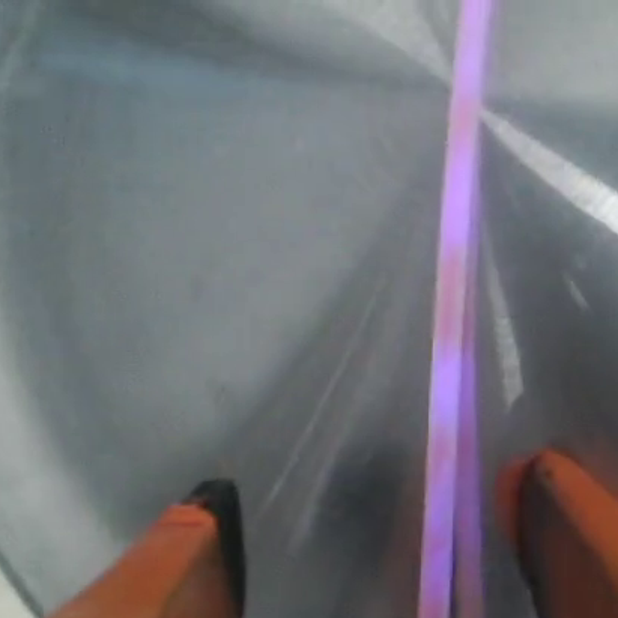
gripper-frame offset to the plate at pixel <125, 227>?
left 0.055 meters, up 0.035 meters and forward 0.063 meters
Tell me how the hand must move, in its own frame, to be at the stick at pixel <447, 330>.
right 0.014 meters, up 0.023 meters and forward 0.030 meters
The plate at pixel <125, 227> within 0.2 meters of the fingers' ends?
yes
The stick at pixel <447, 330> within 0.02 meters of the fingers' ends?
no
